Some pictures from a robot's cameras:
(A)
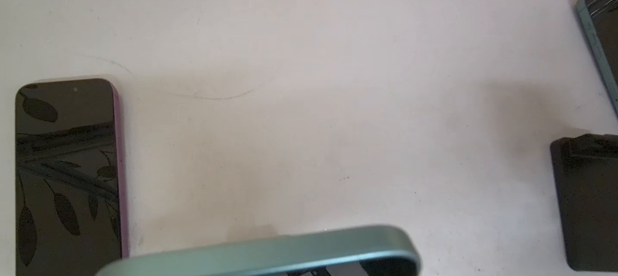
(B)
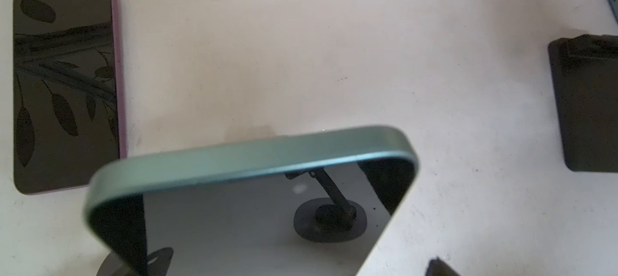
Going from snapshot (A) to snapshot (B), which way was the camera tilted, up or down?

Down

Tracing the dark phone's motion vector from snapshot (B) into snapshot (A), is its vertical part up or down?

Down

